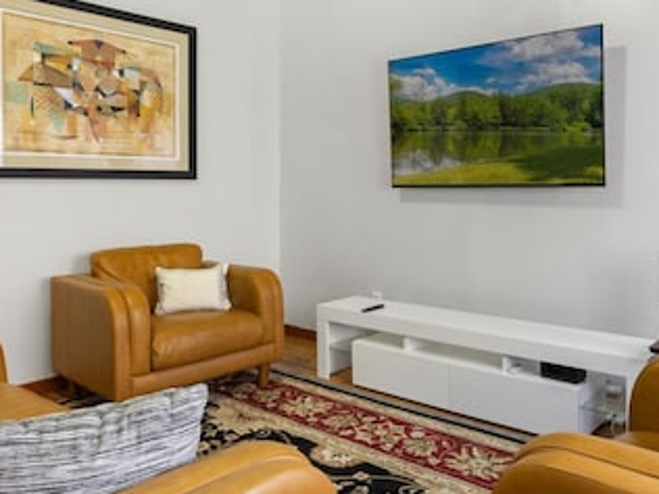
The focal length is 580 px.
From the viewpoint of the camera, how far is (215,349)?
348 cm

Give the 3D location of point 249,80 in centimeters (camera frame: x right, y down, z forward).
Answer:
(-59, -133, 470)

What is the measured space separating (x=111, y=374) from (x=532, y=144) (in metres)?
2.53

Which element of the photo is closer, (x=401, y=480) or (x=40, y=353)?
(x=401, y=480)

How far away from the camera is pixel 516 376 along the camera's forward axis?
2863 millimetres

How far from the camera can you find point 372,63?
13.6 ft

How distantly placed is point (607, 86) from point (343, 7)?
2191 millimetres

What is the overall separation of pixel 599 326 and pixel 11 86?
3605 millimetres

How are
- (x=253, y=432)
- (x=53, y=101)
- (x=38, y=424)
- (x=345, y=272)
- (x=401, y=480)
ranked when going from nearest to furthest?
1. (x=38, y=424)
2. (x=401, y=480)
3. (x=253, y=432)
4. (x=53, y=101)
5. (x=345, y=272)

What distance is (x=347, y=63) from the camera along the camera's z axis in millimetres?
4321

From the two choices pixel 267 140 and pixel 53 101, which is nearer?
pixel 53 101

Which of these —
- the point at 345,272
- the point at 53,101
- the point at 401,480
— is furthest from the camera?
the point at 345,272

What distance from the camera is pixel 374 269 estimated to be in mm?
4299

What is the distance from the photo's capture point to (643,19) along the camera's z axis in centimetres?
274

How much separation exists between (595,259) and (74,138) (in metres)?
3.23

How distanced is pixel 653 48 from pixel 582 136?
1.93 ft

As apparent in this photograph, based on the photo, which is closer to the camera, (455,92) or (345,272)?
(455,92)

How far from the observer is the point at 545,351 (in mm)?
2758

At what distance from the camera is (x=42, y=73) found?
379cm

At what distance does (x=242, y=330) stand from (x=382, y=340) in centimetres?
83

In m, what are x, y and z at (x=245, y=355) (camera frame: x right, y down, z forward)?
(-0.44, 0.61, 3.61)

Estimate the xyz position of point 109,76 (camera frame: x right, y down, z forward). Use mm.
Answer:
(-1358, -1119, 4030)

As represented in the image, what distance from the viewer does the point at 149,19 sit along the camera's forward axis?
4114mm
